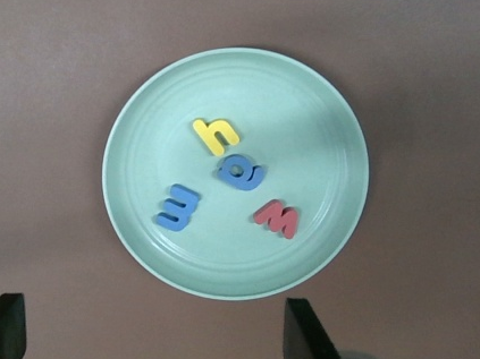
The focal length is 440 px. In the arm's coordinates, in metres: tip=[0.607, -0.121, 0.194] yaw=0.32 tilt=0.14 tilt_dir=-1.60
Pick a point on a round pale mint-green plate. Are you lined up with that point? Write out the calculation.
Round pale mint-green plate: pixel (297, 128)
Spot straight below the gripper: (182, 177)
Error right in the picture ≈ 0.089 m
Error up in the picture ≈ 0.040 m
Picture right, in the arm's axes = (cos(yaw), sin(yaw)) = (cos(0.32), sin(0.32)) = (0.949, 0.315)
Picture up, in the arm's axes = (-sin(yaw), cos(yaw)) = (-0.315, 0.949)
Move = error right * picture right + error up * picture up = 0.089 * (0.949, 0.315) + 0.040 * (-0.315, 0.949) = (0.072, 0.066) m
New position = tip + move = (0.607, -0.121) + (0.072, 0.066) = (0.679, -0.055) m
Length of the move = sqrt(0.072^2 + 0.066^2) = 0.098 m
Lined up (within 0.02 m)? 0.098 >= 0.02, so no
